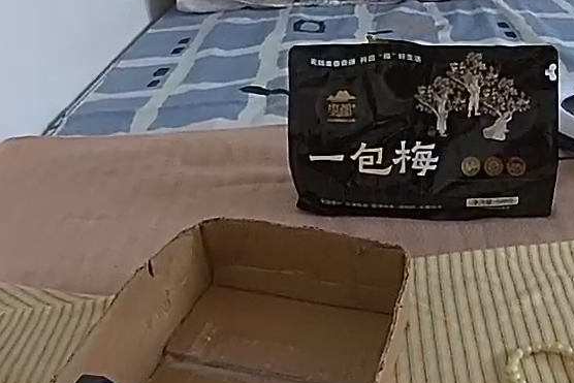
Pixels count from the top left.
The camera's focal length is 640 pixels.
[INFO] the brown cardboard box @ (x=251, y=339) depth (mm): 431
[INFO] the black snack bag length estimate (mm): 233
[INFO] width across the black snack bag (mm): 150
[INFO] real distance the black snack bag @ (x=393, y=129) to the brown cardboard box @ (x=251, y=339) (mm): 222
